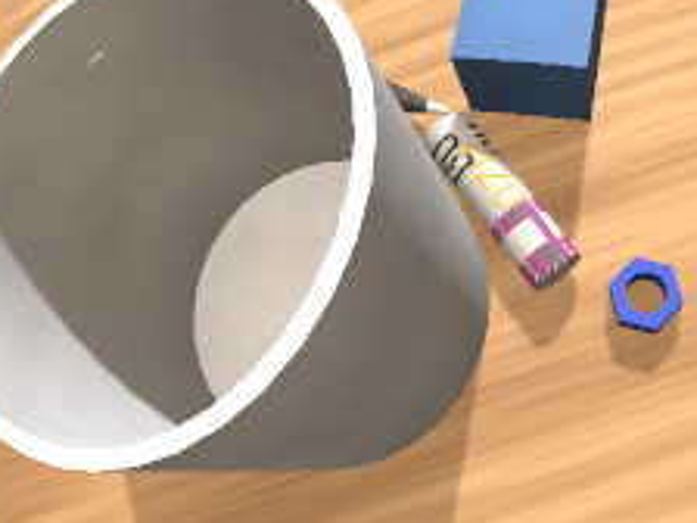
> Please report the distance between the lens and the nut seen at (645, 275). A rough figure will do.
17 centimeters
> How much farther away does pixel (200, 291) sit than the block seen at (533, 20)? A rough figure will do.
4 centimeters
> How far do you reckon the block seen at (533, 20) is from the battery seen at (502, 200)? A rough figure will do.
5 centimeters
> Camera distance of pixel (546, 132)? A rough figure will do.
20 centimeters
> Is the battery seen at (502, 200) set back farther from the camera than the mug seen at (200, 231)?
No
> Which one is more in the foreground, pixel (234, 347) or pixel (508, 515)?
Pixel (508, 515)
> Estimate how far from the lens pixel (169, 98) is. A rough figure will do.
16 centimeters
